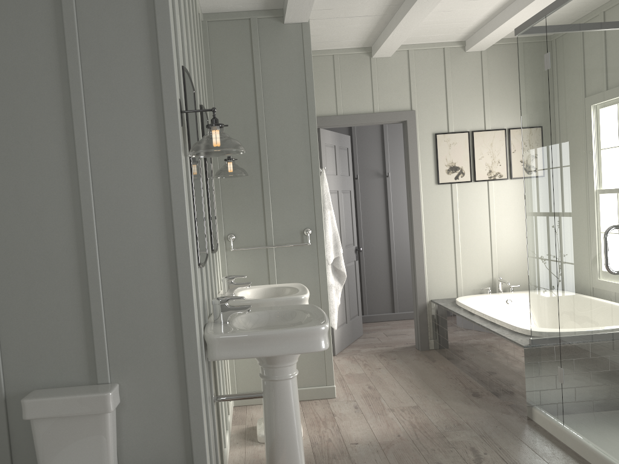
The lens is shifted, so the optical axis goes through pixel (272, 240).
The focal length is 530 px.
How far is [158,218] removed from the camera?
2023 millimetres

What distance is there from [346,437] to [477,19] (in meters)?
3.33

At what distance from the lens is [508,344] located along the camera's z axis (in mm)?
3451

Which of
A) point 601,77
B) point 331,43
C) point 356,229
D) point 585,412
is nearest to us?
point 601,77

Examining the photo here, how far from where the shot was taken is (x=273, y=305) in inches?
119

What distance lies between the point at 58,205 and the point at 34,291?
1.12ft

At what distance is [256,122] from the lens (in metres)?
3.76

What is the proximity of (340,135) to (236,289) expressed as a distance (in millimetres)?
2574

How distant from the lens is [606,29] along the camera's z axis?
2383 millimetres

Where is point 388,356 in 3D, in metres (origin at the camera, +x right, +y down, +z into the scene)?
(1.06, 1.05, 4.84)

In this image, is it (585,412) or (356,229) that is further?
(356,229)

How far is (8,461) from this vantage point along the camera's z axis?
6.70ft

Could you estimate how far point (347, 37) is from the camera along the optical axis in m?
4.44

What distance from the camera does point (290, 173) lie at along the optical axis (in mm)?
3792

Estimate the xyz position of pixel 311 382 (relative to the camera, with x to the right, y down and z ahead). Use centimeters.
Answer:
(29, 103, 388)

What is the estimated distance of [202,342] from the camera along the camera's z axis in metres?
2.21

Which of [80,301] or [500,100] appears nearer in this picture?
[80,301]

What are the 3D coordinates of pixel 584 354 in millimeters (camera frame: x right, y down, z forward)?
(1593, 581, 2722)

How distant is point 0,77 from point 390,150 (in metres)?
4.82

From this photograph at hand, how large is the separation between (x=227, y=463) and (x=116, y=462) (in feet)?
3.49

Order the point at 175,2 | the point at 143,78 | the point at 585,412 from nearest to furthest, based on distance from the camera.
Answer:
the point at 143,78, the point at 175,2, the point at 585,412

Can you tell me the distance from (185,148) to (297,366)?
2.20m

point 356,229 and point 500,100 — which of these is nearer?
point 500,100
